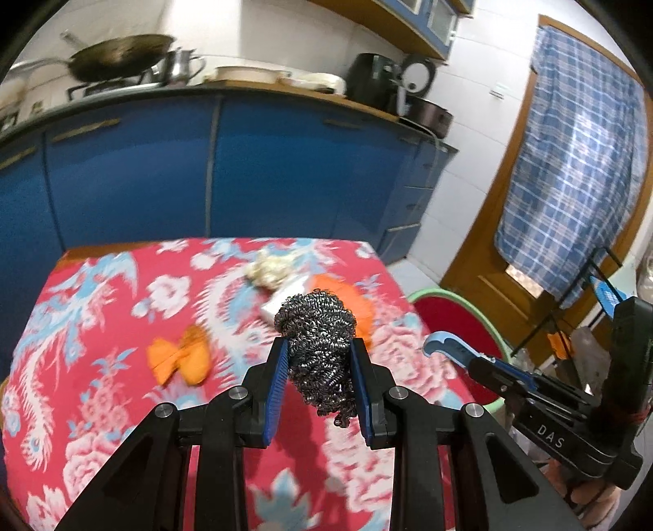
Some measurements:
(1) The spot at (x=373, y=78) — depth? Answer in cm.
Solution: 76.8
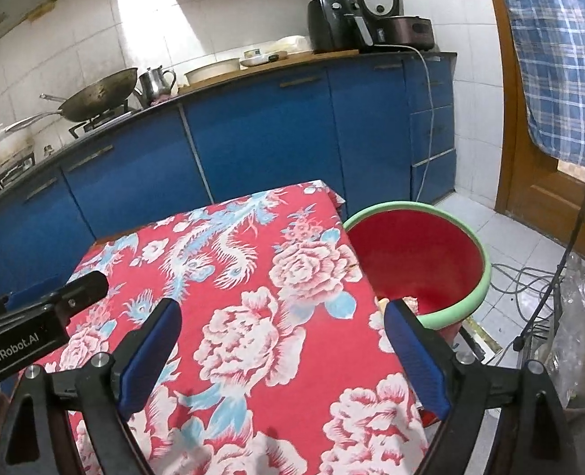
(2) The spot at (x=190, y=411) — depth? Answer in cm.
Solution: 21.2
